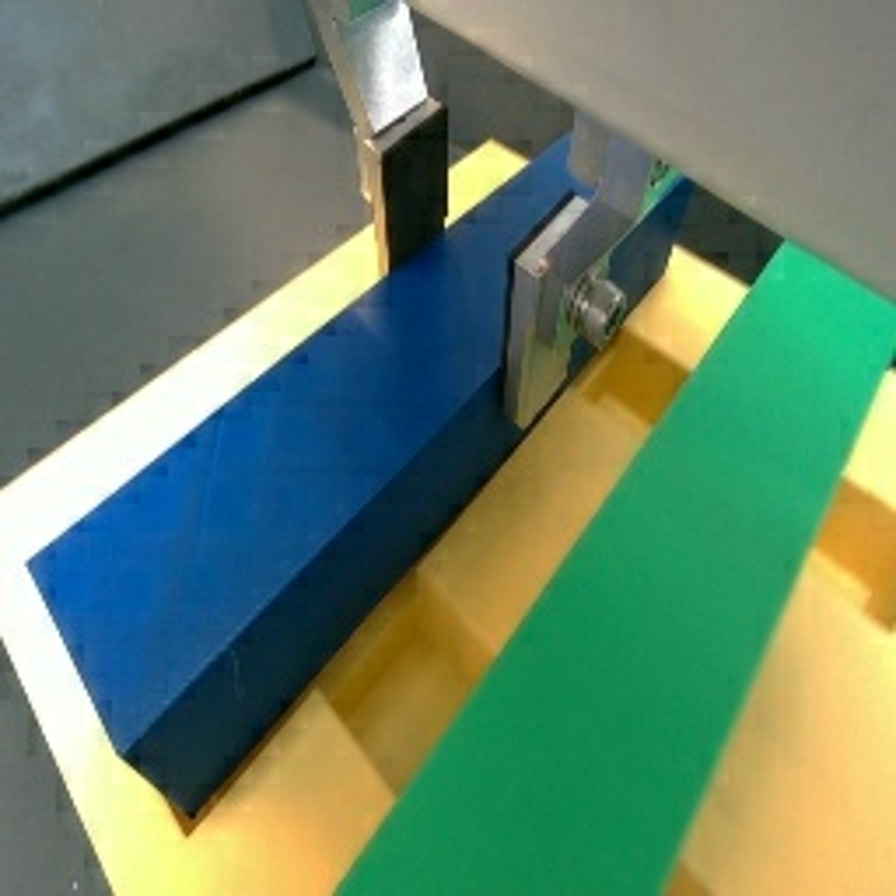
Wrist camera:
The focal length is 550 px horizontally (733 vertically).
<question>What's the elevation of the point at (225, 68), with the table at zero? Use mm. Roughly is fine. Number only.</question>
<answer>17</answer>
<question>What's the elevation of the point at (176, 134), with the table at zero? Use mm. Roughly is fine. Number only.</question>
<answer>0</answer>
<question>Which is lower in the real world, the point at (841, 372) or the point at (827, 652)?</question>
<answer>point at (827, 652)</answer>
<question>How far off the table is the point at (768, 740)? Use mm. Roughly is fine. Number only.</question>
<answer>54</answer>
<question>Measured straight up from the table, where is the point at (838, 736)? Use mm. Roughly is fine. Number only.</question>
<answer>54</answer>
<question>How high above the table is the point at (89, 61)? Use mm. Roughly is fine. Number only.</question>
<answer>36</answer>
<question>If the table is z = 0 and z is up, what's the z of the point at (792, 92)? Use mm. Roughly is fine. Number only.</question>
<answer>155</answer>
